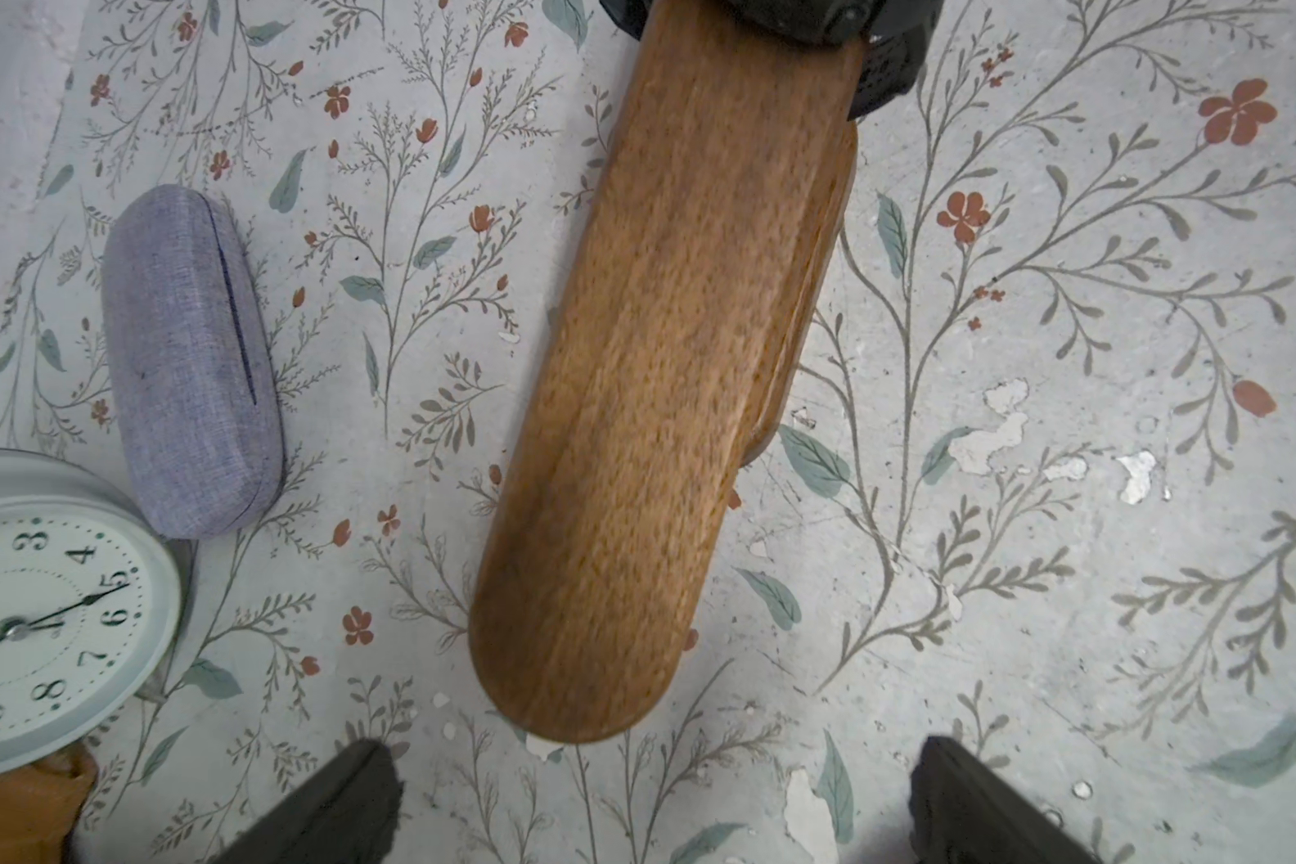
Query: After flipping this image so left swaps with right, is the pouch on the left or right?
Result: right
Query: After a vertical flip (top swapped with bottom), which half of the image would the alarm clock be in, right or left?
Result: left
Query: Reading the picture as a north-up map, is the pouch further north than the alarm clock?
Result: yes
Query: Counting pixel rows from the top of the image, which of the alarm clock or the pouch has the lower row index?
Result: the pouch
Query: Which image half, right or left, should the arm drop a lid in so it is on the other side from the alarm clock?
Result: right
